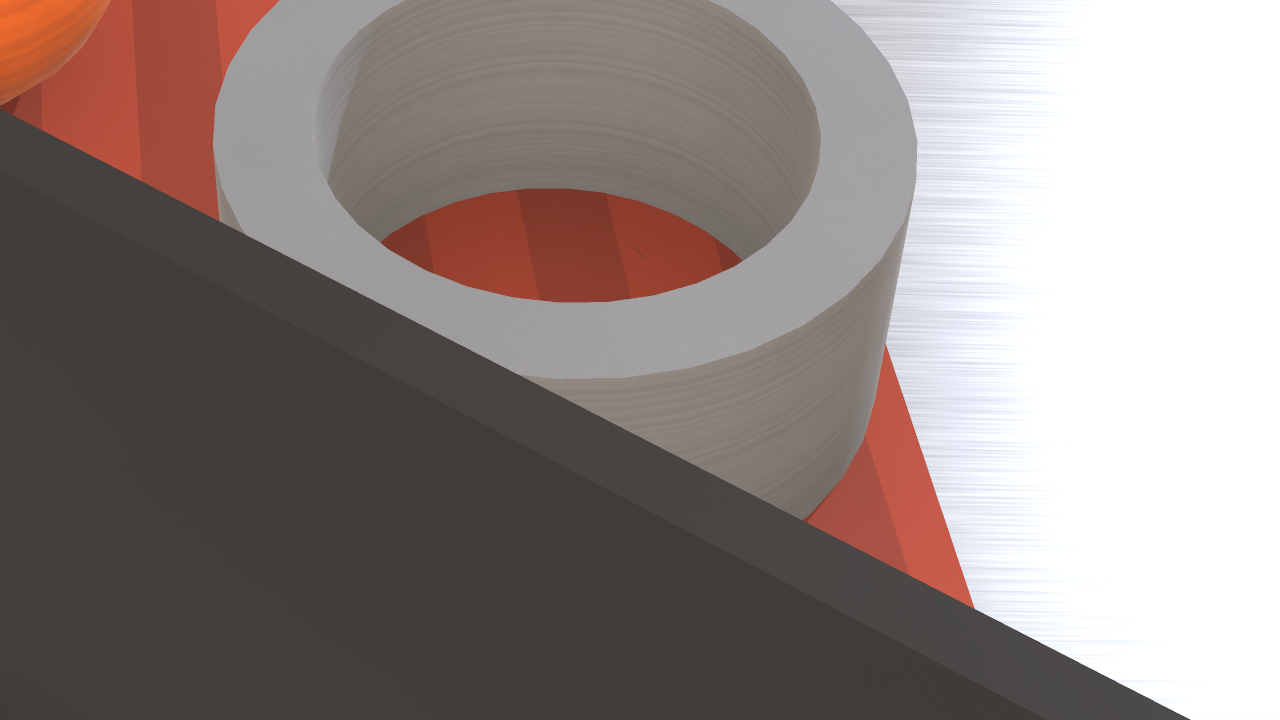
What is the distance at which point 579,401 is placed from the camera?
0.34 meters

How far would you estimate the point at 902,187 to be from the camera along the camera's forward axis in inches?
14.27

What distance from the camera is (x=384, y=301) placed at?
340 millimetres

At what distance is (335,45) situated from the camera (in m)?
0.38

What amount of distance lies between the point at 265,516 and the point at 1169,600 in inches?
6.60

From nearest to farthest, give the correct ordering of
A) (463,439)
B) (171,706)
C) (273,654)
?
(463,439) < (273,654) < (171,706)

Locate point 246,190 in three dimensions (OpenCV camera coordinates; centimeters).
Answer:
(-5.7, -2.4, 35.4)

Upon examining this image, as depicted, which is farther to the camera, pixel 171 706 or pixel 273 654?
pixel 171 706

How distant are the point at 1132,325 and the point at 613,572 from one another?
0.21m

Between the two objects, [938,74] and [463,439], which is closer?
[463,439]

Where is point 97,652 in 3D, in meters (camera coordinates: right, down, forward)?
(-0.067, 0.036, 0.305)

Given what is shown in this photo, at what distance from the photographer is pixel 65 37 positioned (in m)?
0.41

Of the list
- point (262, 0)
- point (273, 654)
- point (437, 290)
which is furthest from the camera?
point (262, 0)

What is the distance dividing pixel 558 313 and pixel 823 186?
0.05 m

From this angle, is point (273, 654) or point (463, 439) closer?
point (463, 439)

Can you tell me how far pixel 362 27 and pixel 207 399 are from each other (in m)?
0.14

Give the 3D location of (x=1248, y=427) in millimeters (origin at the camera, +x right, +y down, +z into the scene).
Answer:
(99, 11, 402)

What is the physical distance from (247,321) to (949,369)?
7.46 inches

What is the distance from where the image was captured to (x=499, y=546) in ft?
0.79

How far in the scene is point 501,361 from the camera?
33.3 cm

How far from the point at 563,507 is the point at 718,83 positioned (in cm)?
18.1

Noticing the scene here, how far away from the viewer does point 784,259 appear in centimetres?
35.0

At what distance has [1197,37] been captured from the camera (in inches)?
18.59
